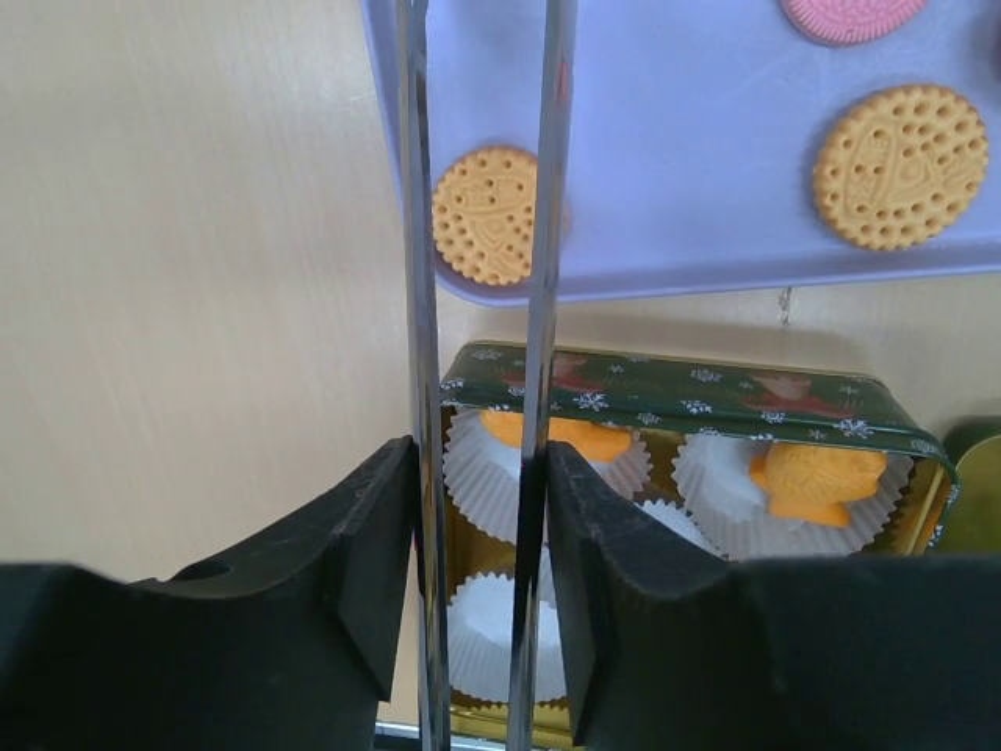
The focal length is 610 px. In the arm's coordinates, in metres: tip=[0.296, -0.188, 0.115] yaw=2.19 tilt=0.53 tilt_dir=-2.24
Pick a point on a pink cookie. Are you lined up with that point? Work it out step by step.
Pink cookie: pixel (832, 22)
Where the gripper would land: (532, 329)
Gap right in the picture ≈ 0.089 m
Gap up in the picture ≈ 0.101 m
Picture right, in the arm's axes = (cos(yaw), sin(yaw)) = (cos(2.19), sin(2.19)) = (-0.580, 0.814)
Picture up, in the arm's axes = (-sin(yaw), cos(yaw)) = (-0.814, -0.580)
Move = gap right · picture right + gap up · picture up = 0.089 · (-0.580, 0.814) + 0.101 · (-0.814, -0.580) = (-0.134, 0.014) m
Goal = tip + move = (0.296, -0.188) + (-0.134, 0.014) = (0.162, -0.174) m
Length of the move = √((-0.134)² + 0.014²) = 0.135 m
Lined up (within 0.02 m)? 0.135 ≥ 0.02, so no
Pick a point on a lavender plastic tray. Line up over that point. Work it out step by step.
Lavender plastic tray: pixel (707, 108)
Where the gripper would land: (532, 329)
Gap right in the picture ≈ 0.057 m
Gap up in the picture ≈ 0.078 m
Picture right, in the arm's axes = (cos(yaw), sin(yaw)) = (cos(2.19), sin(2.19)) = (-0.580, 0.814)
Picture up, in the arm's axes = (-sin(yaw), cos(yaw)) = (-0.814, -0.580)
Move = gap right · picture right + gap up · picture up = 0.057 · (-0.580, 0.814) + 0.078 · (-0.814, -0.580) = (-0.097, 0.001) m
Goal = tip + move = (0.296, -0.188) + (-0.097, 0.001) = (0.199, -0.187) m
Length of the move = √((-0.097)² + 0.001²) = 0.097 m
Lined up before moving (within 0.02 m)? 0.097 ≥ 0.02, so no
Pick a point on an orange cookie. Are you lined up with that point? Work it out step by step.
Orange cookie: pixel (901, 165)
Where the gripper would land: (532, 329)
Gap right in the picture ≈ 0.115 m
Gap up in the picture ≈ 0.062 m
Picture right, in the arm's axes = (cos(yaw), sin(yaw)) = (cos(2.19), sin(2.19)) = (-0.580, 0.814)
Picture up, in the arm's axes = (-sin(yaw), cos(yaw)) = (-0.814, -0.580)
Move = gap right · picture right + gap up · picture up = 0.115 · (-0.580, 0.814) + 0.062 · (-0.814, -0.580) = (-0.117, 0.058) m
Goal = tip + move = (0.296, -0.188) + (-0.117, 0.058) = (0.179, -0.130) m
Length of the move = √((-0.117)² + 0.058²) = 0.131 m
Lined up (within 0.02 m)? 0.131 ≥ 0.02, so no
